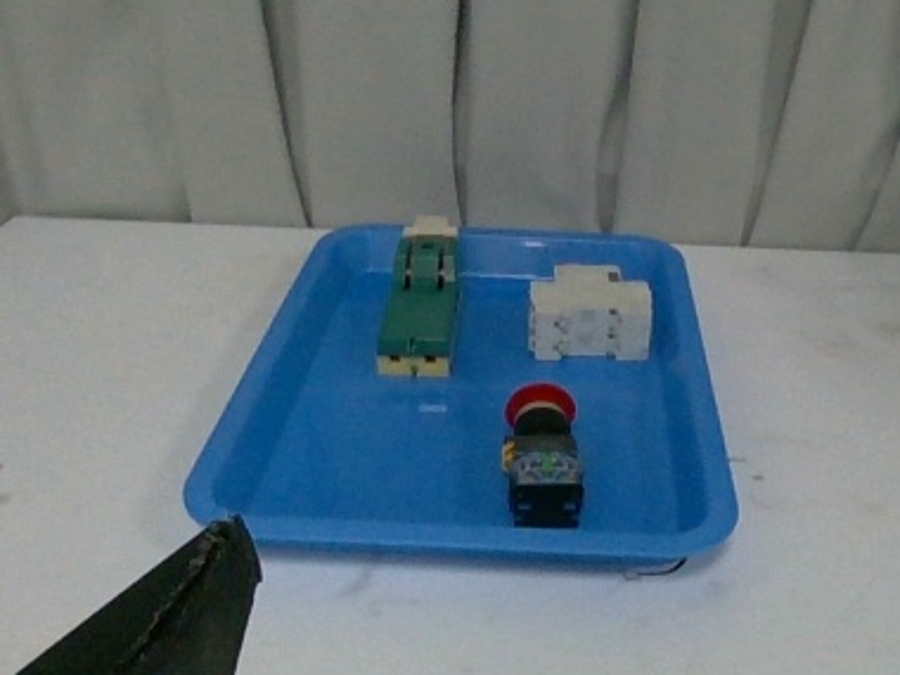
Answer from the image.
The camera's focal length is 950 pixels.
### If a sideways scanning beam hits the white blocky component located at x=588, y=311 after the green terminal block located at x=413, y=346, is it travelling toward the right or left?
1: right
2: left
1

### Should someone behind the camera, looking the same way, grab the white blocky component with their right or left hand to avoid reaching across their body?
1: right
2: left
1

